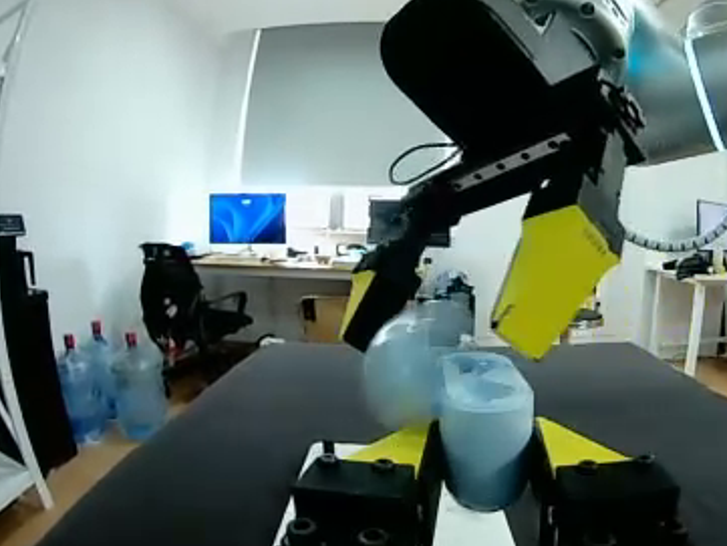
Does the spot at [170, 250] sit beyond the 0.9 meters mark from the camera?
Yes
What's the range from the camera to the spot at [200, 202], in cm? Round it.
About 305 centimeters
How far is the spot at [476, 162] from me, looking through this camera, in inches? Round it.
About 8 inches
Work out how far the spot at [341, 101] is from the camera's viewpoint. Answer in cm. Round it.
About 288 centimeters
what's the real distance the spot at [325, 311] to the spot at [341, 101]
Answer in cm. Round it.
About 190 centimeters
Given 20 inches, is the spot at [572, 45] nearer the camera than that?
Yes
